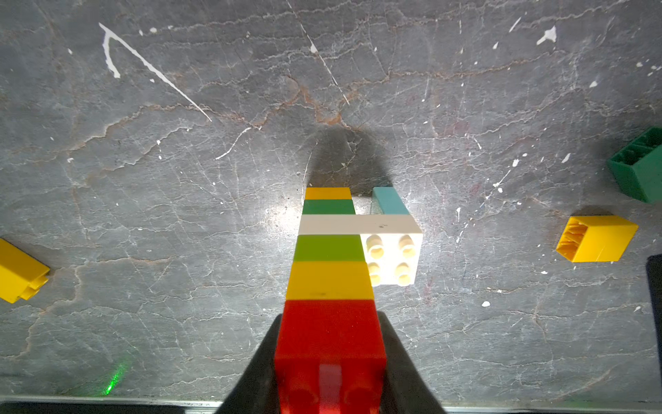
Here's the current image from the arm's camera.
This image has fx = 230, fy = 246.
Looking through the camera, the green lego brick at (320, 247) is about 10.4 cm away.
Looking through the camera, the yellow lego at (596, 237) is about 17.6 cm away.
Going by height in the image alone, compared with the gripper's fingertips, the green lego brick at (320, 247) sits higher.
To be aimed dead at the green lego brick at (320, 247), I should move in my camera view up.
